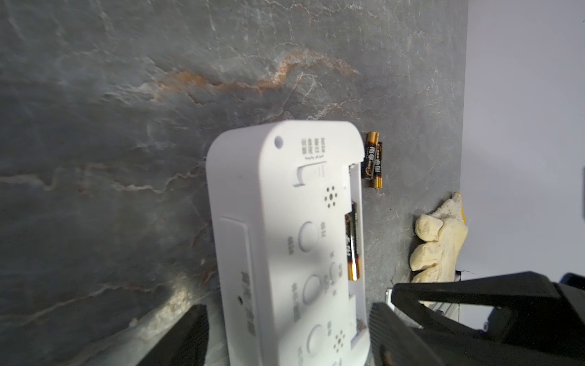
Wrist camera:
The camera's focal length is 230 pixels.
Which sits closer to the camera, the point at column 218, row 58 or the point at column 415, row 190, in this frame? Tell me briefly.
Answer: The point at column 218, row 58 is nearer.
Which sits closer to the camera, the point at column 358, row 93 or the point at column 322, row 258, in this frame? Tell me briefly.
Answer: The point at column 322, row 258 is nearer.
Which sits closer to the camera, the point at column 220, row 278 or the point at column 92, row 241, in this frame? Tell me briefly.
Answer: The point at column 92, row 241 is nearer.
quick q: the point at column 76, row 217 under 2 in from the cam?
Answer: no
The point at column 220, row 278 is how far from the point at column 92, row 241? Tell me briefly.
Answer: Close to 2.1 in.
